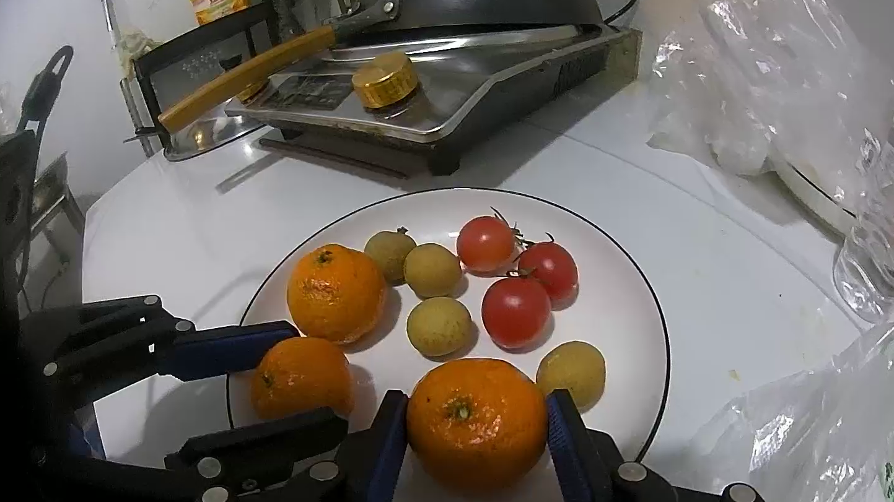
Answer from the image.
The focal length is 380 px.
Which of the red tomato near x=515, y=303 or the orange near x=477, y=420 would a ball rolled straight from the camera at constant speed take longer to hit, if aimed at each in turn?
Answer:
the red tomato
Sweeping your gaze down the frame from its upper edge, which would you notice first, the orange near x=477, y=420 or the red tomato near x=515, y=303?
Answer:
the red tomato
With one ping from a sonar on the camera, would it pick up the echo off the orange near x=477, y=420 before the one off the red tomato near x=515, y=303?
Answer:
yes
